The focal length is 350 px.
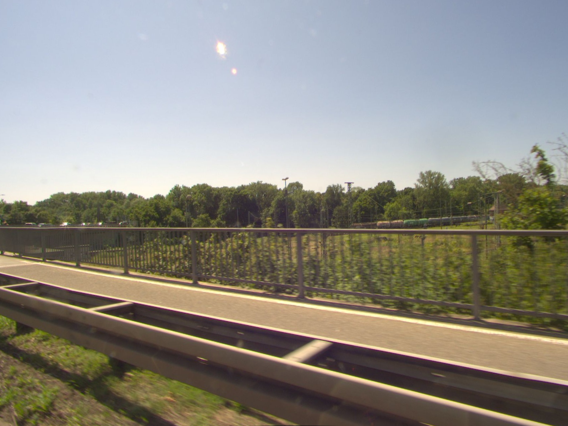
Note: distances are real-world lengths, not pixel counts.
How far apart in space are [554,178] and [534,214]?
3.14ft

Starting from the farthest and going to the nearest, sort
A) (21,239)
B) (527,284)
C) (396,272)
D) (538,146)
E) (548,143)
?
(21,239) → (538,146) → (548,143) → (396,272) → (527,284)

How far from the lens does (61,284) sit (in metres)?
7.08

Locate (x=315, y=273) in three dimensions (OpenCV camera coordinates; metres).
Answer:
(0.57, 1.04, 6.23)

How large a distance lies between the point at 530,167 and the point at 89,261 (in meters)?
10.7

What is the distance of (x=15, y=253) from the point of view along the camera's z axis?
1380cm

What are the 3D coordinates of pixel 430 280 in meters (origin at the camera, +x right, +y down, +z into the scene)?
(2.06, 0.92, 4.81)

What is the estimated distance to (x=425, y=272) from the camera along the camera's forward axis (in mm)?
4701

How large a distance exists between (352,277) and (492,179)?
5399 mm

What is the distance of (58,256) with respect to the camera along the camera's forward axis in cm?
1018

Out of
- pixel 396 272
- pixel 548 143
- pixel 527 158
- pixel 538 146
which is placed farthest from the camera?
pixel 538 146

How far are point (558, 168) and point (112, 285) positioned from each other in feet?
33.7

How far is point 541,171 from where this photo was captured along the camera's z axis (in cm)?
815

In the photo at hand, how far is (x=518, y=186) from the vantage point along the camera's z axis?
303 inches

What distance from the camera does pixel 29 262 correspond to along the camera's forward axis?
409 inches

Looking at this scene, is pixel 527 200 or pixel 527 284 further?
pixel 527 200

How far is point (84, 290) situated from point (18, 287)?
2475 millimetres

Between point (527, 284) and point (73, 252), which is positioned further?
point (73, 252)

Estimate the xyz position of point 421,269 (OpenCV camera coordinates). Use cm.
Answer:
(214, 85, 534)

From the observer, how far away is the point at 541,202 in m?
7.68

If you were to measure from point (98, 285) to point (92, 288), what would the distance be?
0.81 feet

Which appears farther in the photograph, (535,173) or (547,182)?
(535,173)

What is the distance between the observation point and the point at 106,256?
8.41m
